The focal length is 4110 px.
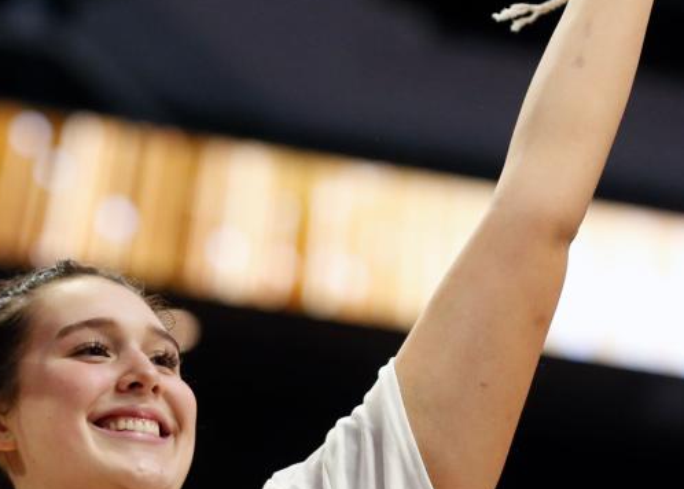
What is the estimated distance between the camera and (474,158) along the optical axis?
70.6ft

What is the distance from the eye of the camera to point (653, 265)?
2074 centimetres

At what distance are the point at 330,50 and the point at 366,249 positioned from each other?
2.42 metres

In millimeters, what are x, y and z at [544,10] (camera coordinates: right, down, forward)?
(242, -280, 4937)

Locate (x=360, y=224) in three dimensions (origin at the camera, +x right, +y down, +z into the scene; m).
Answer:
(0.09, -0.09, 19.43)

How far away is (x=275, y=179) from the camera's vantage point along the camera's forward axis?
62.6 feet

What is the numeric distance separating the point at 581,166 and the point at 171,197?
14336 mm

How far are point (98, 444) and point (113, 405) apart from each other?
2.8 inches

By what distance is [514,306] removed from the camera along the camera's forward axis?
14.2 ft

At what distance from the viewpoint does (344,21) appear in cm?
2158

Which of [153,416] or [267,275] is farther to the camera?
[267,275]

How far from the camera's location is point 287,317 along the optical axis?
19438mm

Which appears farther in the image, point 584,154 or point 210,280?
point 210,280

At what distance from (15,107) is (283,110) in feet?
11.2

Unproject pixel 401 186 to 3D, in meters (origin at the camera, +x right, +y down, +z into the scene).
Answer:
(0.28, -0.28, 19.58)

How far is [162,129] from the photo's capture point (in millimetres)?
18827

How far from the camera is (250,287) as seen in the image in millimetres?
19169

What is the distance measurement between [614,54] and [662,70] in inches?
711

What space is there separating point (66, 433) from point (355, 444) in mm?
397

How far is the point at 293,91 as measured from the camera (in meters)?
21.5
